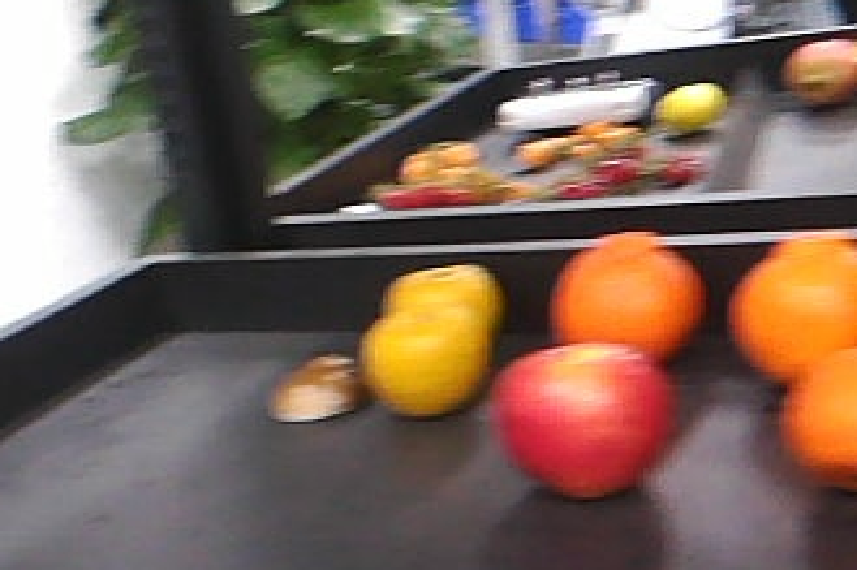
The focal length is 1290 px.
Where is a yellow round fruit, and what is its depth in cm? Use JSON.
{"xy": [423, 352], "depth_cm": 88.0}
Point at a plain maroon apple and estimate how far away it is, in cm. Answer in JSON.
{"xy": [584, 409], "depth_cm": 70.7}
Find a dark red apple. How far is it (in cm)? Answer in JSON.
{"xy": [821, 71], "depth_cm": 149.2}
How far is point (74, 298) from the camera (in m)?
1.107
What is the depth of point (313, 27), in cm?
245.5
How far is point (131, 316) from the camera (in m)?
1.160
